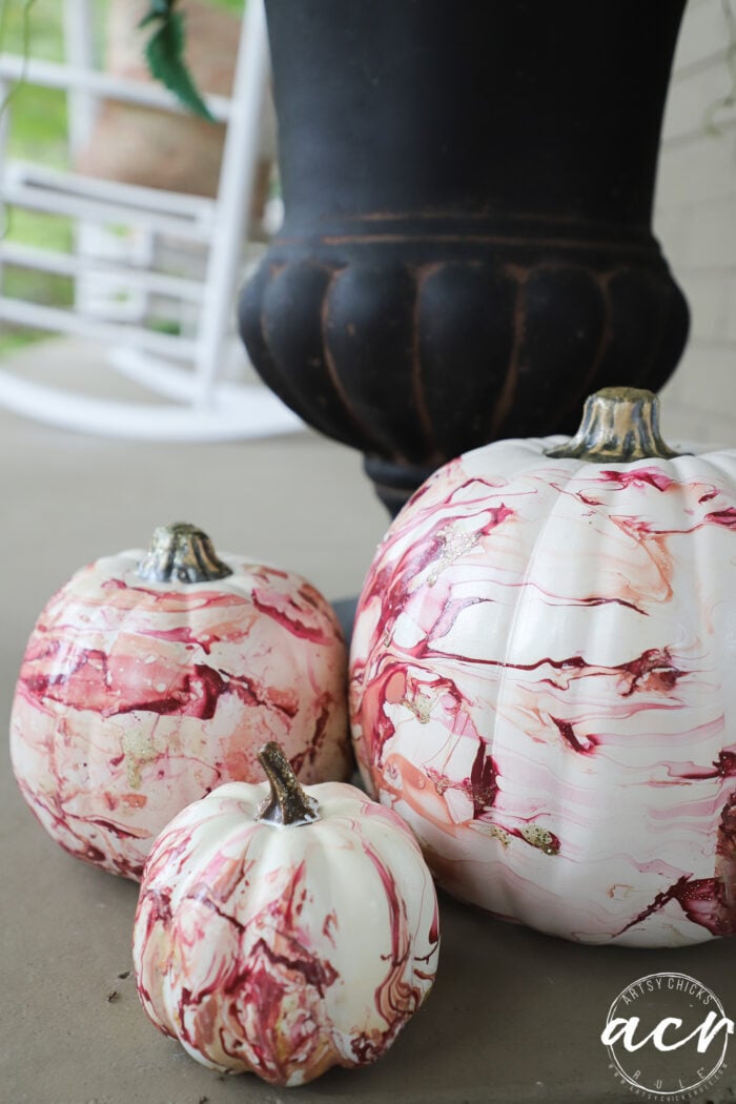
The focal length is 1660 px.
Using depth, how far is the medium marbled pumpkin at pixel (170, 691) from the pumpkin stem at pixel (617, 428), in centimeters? 23.8 cm
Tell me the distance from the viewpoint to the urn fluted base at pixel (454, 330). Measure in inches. 36.4 in
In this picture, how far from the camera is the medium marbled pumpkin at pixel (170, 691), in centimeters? 75.7 cm
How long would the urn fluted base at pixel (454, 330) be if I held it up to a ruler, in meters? 0.251 m
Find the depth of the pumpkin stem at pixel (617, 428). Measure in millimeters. 764 mm
